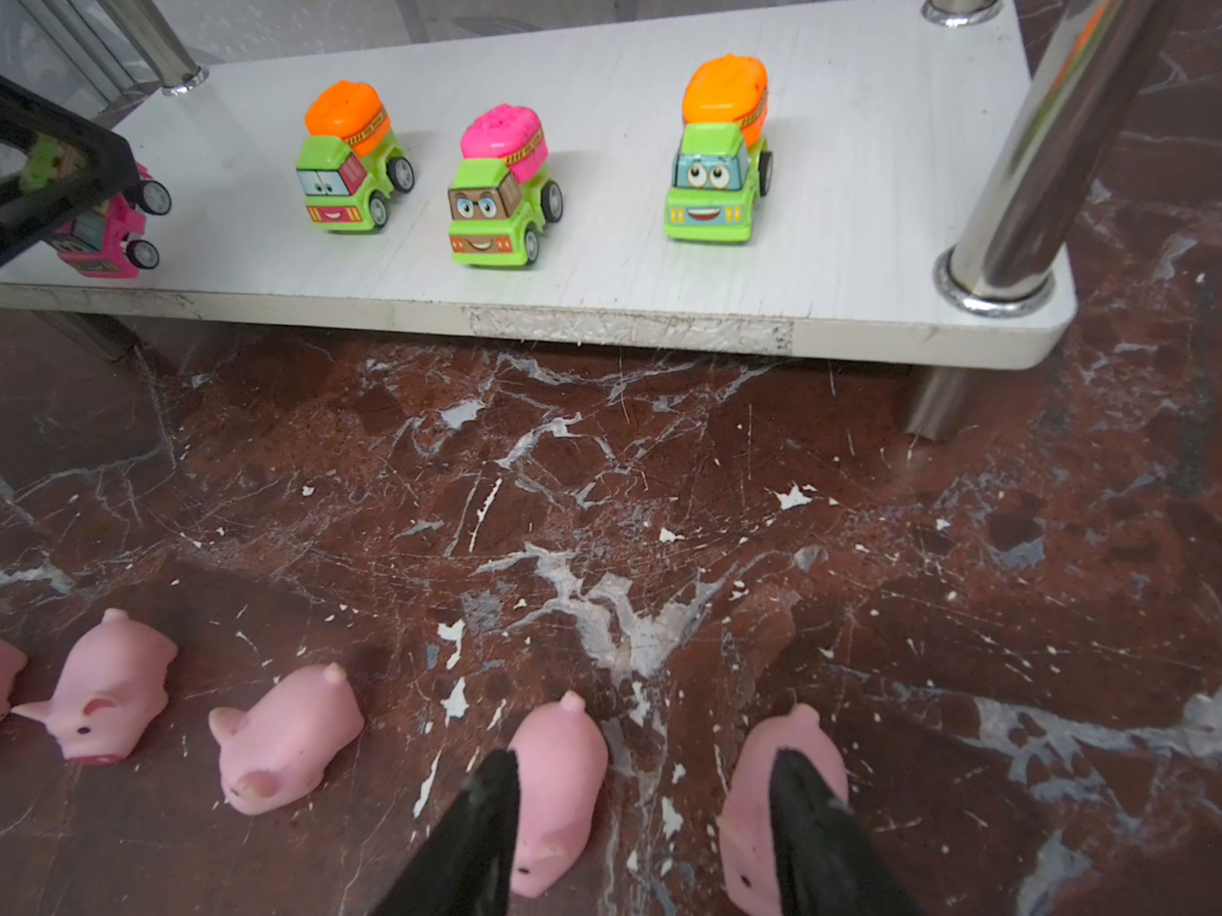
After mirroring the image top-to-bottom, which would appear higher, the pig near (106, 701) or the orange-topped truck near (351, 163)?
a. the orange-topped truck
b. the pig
b

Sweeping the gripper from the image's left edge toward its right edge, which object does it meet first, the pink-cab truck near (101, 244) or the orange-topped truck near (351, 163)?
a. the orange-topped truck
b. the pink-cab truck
b

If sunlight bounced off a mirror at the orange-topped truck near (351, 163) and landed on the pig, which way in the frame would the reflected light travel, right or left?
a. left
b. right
a

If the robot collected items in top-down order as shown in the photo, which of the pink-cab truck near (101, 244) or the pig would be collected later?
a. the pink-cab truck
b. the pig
b

